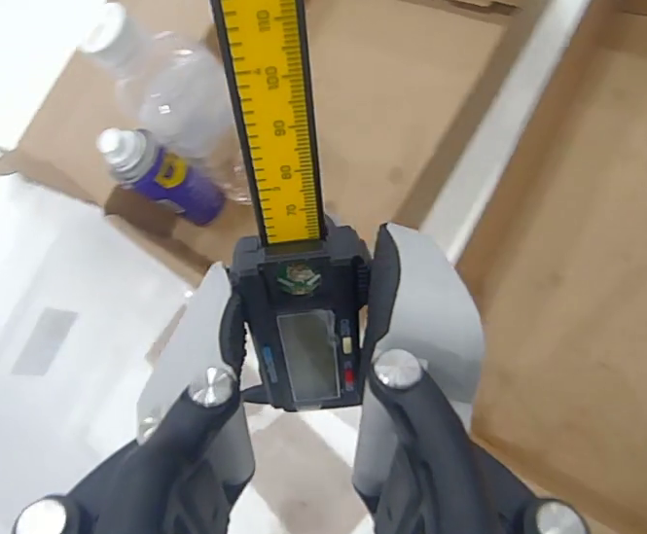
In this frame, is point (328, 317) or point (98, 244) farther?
point (98, 244)

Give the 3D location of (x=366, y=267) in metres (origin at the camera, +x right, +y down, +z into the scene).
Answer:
(0.011, 0.000, 0.118)

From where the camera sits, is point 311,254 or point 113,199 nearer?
point 311,254

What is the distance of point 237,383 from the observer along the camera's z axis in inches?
3.47

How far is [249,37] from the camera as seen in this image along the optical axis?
92mm

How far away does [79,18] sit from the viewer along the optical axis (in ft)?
1.845

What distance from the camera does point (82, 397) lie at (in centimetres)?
40.1

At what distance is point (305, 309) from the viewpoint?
4.78 inches

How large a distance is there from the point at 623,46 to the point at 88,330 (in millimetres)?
480

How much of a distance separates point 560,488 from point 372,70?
0.322 m

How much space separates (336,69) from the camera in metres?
0.394

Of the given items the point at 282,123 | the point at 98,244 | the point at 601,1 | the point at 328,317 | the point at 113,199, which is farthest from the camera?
the point at 98,244

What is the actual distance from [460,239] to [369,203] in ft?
0.236

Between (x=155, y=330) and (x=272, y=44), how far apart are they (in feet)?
1.124

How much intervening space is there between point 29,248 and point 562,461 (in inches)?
20.42

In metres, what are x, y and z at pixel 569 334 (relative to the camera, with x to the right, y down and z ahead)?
(0.148, 0.040, 0.281)

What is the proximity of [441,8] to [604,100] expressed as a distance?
14.6 centimetres

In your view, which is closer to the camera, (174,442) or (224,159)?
(174,442)

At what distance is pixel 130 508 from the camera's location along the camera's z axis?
6.4 cm

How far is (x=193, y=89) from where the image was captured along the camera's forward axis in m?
0.260

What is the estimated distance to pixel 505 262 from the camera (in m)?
0.305

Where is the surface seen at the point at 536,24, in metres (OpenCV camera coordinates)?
(0.152, -0.173, 0.333)

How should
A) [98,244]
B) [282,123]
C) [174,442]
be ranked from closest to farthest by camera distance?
1. [174,442]
2. [282,123]
3. [98,244]
